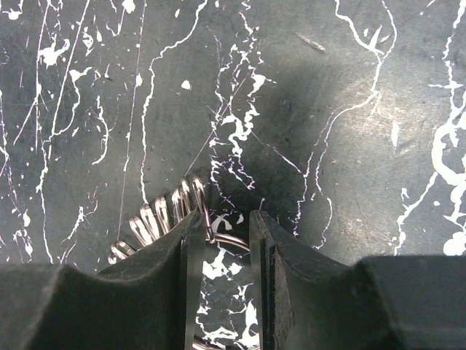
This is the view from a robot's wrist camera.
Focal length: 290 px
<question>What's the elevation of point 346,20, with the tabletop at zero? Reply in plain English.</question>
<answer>Relative to the tabletop, the height of point 346,20 is 0 mm.</answer>
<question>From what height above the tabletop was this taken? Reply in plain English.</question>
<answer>The lens's height over the tabletop is 143 mm.</answer>
